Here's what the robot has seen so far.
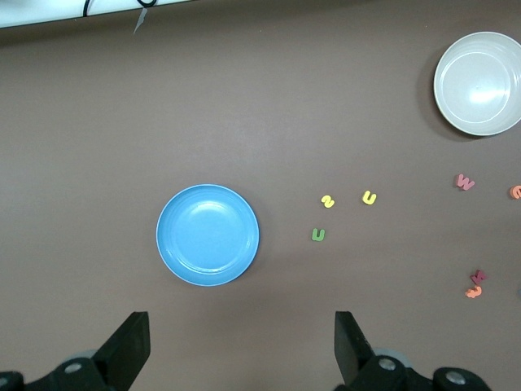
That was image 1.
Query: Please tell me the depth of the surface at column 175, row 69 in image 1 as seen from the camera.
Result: About 616 mm.
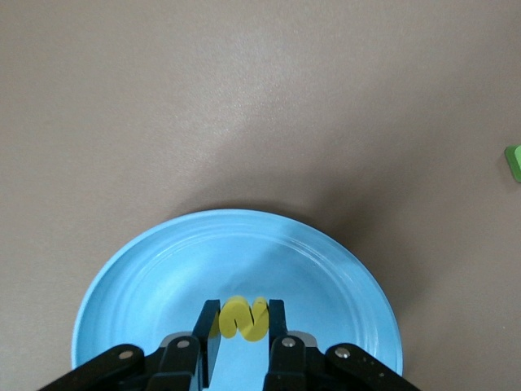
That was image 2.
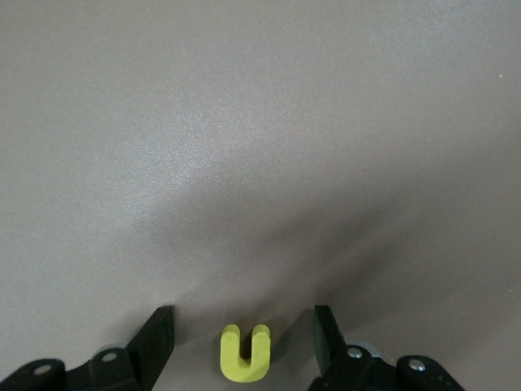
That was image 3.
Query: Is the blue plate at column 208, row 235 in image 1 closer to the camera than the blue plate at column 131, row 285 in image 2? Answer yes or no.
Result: No.
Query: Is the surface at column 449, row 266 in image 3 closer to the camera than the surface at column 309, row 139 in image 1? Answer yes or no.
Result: Yes.
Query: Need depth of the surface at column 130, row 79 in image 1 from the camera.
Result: About 616 mm.
